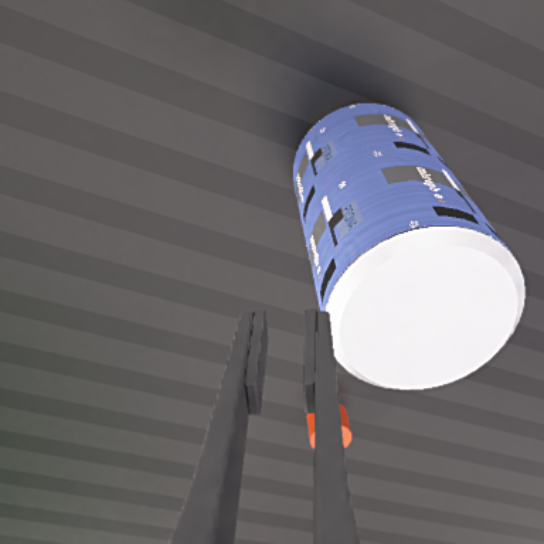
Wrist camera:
<question>Does the can lie on the left-hand or right-hand side of the gripper?</question>
<answer>right</answer>
<question>What forward advance puts the fingertips level with the can? I need it in metres. Leave out the unit.</question>
<answer>0.049</answer>
<question>Determine whether the gripper is lined up with the spot at column 383, row 30 to a tolerance of 0.018 m. Write 1 for yes and 0 for no.</question>
<answer>0</answer>
